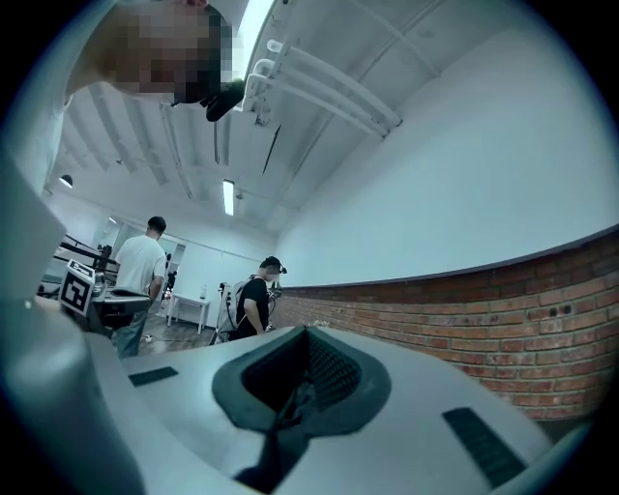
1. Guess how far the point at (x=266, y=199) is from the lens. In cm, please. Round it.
Roughly 299 cm.
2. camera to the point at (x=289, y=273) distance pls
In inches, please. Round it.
The point at (x=289, y=273) sits about 98 in away.
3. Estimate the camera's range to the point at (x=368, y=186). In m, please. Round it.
Roughly 1.22 m.
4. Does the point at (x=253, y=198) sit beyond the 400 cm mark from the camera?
No
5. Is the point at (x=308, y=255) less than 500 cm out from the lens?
Yes
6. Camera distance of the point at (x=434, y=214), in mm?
The depth is 639 mm.
